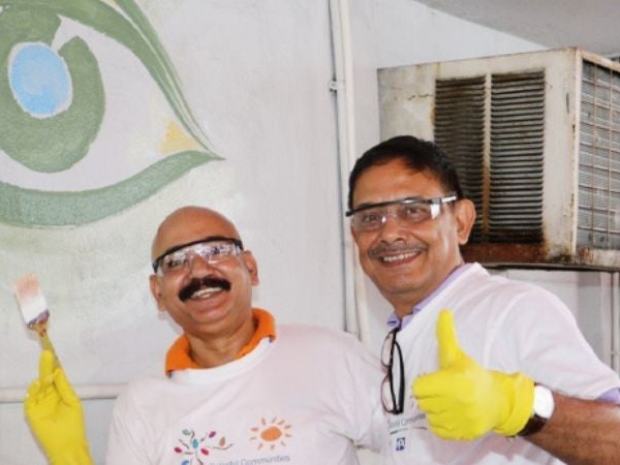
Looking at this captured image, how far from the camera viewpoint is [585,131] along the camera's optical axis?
282cm

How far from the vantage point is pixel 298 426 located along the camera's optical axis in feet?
6.30

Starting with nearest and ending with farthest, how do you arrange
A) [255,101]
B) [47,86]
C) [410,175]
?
[410,175] < [47,86] < [255,101]

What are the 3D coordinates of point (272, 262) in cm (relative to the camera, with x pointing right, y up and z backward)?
(-9, -8, -258)

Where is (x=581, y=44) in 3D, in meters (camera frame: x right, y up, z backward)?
(1.06, 0.73, -4.00)

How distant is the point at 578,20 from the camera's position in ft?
12.0

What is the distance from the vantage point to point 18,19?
2.12m

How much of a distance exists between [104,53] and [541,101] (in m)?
1.19

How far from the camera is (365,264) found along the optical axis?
5.90ft

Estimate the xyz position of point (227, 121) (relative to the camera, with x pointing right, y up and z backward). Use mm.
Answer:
(-201, 272, -2510)

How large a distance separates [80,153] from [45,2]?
1.06 ft

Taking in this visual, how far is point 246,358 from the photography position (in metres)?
2.02

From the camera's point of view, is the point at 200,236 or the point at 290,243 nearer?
the point at 200,236

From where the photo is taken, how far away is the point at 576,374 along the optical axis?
1.43m

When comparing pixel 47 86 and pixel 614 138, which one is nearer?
pixel 47 86

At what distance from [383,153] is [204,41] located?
0.81m

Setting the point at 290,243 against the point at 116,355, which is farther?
the point at 290,243

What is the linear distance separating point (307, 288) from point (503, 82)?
0.78 meters

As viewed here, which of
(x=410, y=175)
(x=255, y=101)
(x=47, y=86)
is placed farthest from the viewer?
(x=255, y=101)

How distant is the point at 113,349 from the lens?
2.24 m

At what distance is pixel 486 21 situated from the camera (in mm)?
3542

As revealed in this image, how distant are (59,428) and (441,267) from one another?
0.81 meters

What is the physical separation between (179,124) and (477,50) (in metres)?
1.51
